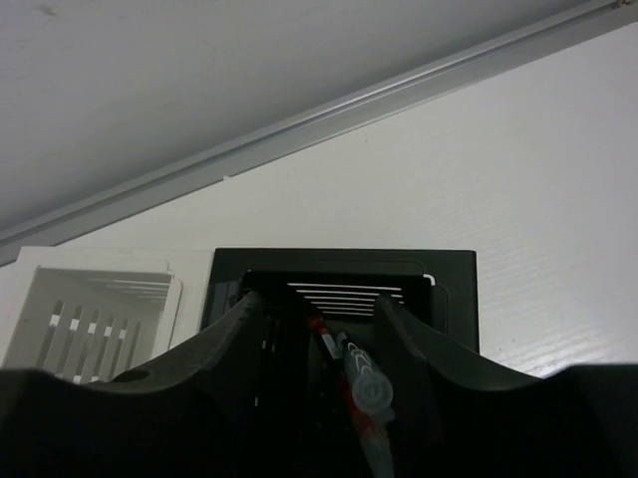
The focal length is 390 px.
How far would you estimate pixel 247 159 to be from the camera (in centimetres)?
36.3

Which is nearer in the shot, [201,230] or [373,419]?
[373,419]

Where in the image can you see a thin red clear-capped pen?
[367,426]

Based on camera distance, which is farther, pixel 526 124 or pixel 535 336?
pixel 526 124

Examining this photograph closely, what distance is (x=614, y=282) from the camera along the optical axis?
9.64 inches

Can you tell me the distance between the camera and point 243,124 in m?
0.380

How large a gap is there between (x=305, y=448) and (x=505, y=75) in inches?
12.42

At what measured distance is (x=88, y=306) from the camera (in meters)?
0.212

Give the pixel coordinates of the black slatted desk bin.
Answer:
(338, 261)

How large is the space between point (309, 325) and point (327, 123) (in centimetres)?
19.9

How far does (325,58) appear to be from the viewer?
1.123 feet

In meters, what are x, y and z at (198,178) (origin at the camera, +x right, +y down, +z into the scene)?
(-0.116, -0.059, 0.363)

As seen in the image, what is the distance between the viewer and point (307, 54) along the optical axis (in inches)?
13.19

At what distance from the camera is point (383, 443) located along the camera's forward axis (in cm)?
13.3

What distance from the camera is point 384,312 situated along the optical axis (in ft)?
0.404

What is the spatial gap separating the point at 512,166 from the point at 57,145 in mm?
388

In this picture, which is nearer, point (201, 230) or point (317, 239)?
point (317, 239)

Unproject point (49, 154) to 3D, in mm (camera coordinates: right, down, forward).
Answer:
(-254, -81, 359)

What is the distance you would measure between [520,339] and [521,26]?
0.288 m
